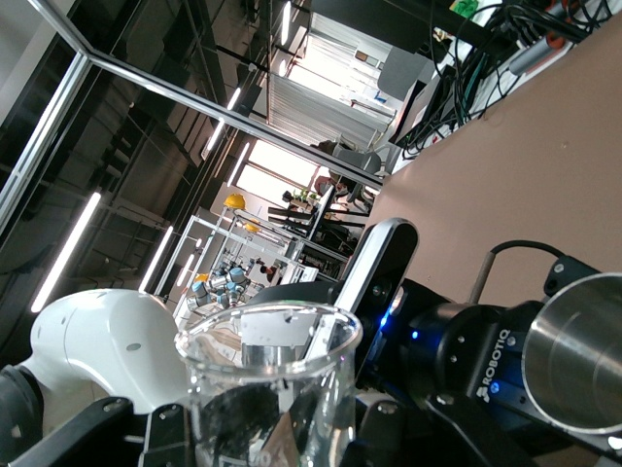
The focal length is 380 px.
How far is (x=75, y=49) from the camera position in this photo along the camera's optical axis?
122.8 cm

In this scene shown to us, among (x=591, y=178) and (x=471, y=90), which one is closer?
(x=591, y=178)

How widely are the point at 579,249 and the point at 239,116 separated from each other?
119.1 cm

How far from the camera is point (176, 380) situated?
0.384m

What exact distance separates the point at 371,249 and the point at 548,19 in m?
0.560

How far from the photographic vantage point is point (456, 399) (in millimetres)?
102

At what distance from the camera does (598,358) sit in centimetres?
13.2

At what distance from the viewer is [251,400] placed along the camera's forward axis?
0.311 feet

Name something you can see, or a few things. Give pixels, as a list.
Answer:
- beaker [267, 389]

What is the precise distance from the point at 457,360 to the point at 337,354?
0.328 feet

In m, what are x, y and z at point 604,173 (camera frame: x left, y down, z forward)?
(-0.290, -0.061, 0.371)

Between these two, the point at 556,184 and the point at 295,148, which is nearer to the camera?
the point at 556,184

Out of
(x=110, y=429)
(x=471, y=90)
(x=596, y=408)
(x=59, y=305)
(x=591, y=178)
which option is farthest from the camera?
(x=471, y=90)

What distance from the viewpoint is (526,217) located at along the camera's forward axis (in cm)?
46.3

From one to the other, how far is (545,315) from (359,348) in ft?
0.293

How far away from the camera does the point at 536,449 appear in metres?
0.158

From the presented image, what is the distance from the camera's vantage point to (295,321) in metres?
0.135

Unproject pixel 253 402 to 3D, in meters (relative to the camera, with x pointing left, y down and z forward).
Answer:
(0.015, 0.042, 0.095)
